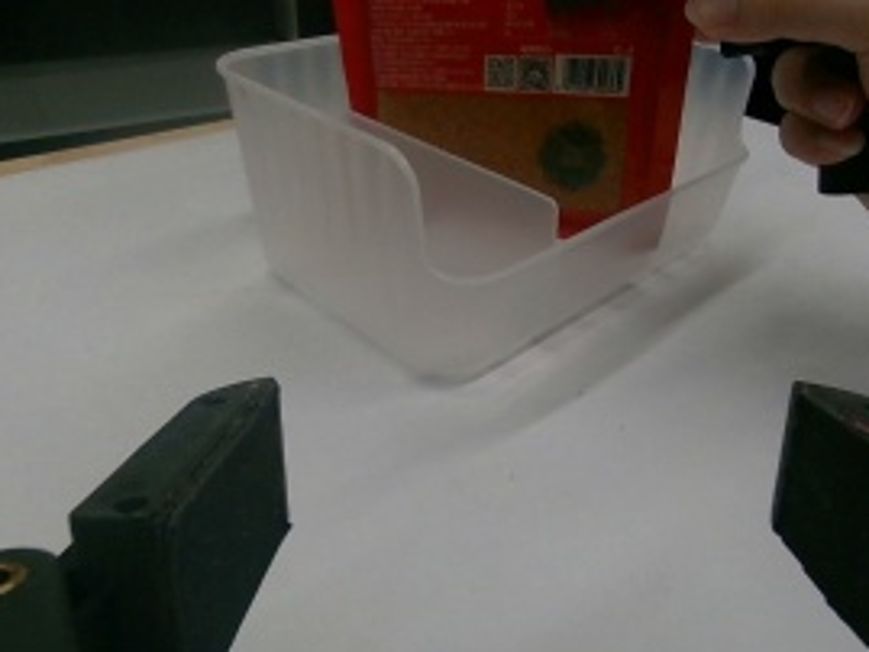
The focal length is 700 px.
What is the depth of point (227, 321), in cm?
29.5
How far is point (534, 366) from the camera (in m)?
0.287
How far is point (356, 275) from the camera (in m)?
0.263
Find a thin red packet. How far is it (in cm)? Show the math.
Pixel: (531, 82)
Edge pixels: (363, 116), (680, 116)
Apparent size = 680 − 363 = 317 px
Physical size ≈ 13.8 cm
Depth = focal length × physical size / apparent size = 700 × 13.8 / 317 = 30.5 cm
